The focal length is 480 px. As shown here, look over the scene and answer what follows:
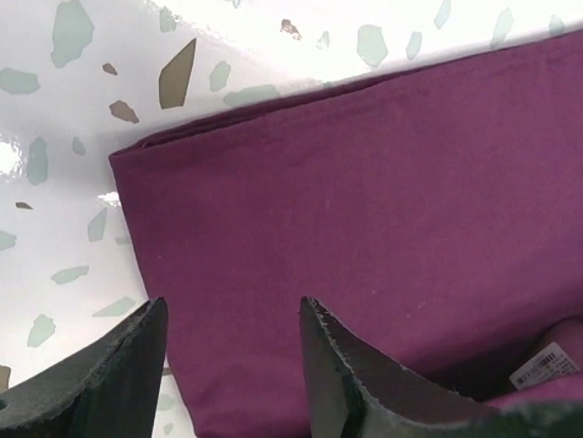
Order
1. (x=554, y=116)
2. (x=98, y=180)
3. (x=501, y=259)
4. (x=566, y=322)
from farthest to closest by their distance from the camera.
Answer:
1. (x=566, y=322)
2. (x=501, y=259)
3. (x=554, y=116)
4. (x=98, y=180)

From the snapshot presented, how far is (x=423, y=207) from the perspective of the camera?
0.236 m

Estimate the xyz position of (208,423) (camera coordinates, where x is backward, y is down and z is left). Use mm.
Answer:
(-250, 109, 44)

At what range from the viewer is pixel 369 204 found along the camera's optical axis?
224 millimetres

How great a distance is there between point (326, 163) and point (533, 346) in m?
0.220

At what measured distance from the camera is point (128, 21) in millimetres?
157

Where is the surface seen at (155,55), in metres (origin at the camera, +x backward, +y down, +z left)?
(-0.165, -0.057, 0.048)

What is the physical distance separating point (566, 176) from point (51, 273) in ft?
0.850

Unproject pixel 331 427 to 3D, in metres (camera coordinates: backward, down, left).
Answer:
(-0.093, 0.041, -0.008)

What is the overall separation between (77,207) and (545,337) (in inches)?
11.91

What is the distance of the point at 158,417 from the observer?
0.786 feet

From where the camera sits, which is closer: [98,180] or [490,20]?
[98,180]

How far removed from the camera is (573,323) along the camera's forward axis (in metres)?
0.325

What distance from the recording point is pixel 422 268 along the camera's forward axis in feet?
0.835

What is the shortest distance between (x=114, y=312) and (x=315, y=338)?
0.406 feet

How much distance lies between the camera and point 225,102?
0.182 metres

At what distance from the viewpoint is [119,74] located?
0.163 metres

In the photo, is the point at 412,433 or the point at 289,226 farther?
the point at 289,226

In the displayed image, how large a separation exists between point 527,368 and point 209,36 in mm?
294

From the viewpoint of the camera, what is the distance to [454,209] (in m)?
0.244

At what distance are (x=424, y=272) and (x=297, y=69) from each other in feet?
0.427

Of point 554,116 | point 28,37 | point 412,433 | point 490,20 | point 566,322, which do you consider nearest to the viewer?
point 412,433

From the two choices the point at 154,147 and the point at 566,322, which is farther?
the point at 566,322
